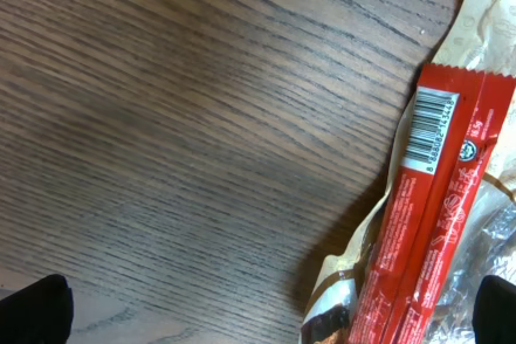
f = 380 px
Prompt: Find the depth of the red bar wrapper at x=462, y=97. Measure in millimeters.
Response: 144 mm

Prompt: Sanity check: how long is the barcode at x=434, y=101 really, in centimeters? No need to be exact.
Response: 3 cm

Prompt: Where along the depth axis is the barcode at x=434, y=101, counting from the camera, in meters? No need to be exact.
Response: 0.15 m

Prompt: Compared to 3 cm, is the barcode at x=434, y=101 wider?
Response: no

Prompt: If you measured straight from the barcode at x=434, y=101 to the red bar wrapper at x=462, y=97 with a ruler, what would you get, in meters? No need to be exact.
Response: 0.01 m

